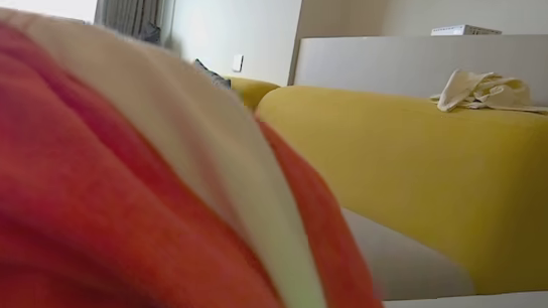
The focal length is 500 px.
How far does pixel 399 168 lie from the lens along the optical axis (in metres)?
1.280

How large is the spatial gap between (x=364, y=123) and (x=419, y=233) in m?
0.334

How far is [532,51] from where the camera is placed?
1.318 metres

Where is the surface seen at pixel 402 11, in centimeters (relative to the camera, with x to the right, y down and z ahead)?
(49.5, -56.1, 208.3)

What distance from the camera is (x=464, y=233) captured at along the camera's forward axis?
3.672ft

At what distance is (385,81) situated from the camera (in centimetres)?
170.7

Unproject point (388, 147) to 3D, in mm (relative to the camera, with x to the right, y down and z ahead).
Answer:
(277, -15, 1316)

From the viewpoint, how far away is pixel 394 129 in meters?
1.318

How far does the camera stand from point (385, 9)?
7.058ft

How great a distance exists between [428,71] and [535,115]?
0.485m

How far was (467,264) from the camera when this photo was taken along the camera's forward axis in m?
1.090

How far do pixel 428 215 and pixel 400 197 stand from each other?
3.55 inches

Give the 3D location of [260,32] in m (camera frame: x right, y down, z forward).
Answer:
(-0.068, -0.586, 2.442)

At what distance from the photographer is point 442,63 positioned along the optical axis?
152.6cm

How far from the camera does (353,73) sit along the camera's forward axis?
1.833m
